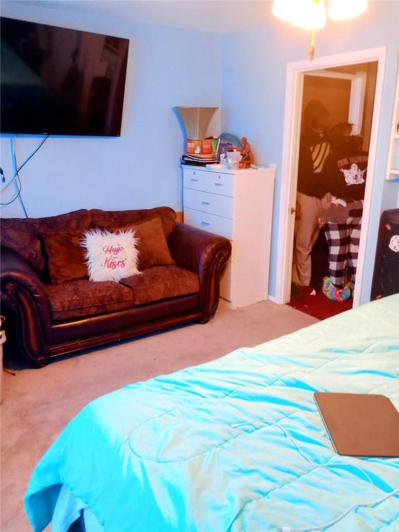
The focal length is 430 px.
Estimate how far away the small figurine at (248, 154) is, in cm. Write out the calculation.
Endpoints: (246, 137), (246, 168)
Physical size: about 27.5 cm
Size in pixels = 168 - 137 = 31 px
Distance = focal length * physical size / size in pixels = 430 * 27.5 / 31 = 381.5 cm
